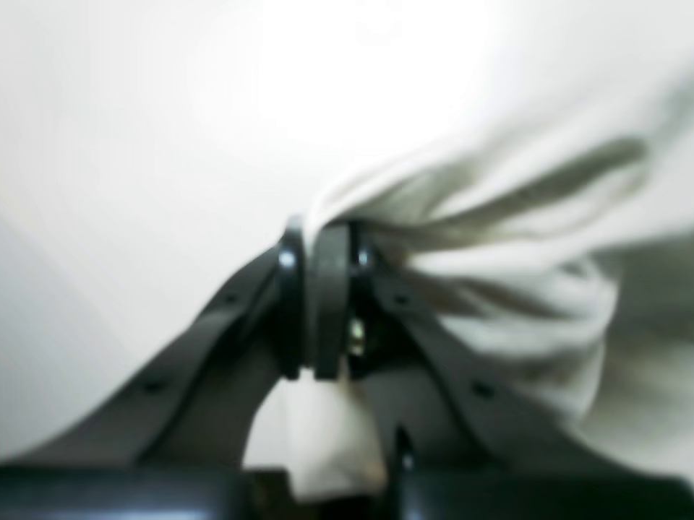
In camera coordinates, the surface at (439,451) has a depth of 6.6cm.
The picture puts the surface at (132,253) at a depth of 22.3cm.
In this photo, of the surface at (144,415) and the surface at (89,139), the one closer to the camera is the surface at (144,415).
For the surface at (58,273) versus the surface at (568,350), the deeper object is the surface at (58,273).
Measured from the camera, the surface at (444,362) is 7.0cm away.
The Euclidean distance from the surface at (444,362) to the surface at (439,451) measures 1.4cm.
